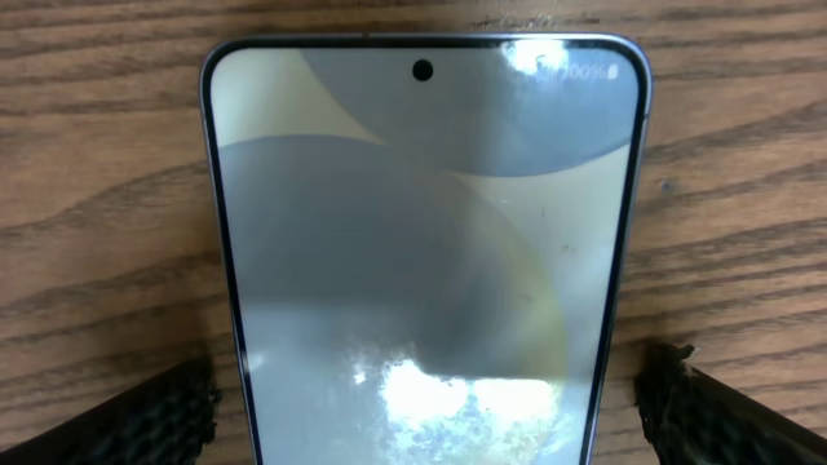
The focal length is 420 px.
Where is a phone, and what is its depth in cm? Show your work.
Location: (427, 155)
Endpoints: (222, 249), (623, 249)
Size in the image = 623 − 222 = 401 px
Actual size ≈ 7.5 cm
Distance = focal length × actual size / size in the image = 420 × 7.5 / 401 = 7.9 cm
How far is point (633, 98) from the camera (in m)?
0.069
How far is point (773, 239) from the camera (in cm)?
8.6
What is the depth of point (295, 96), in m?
0.070
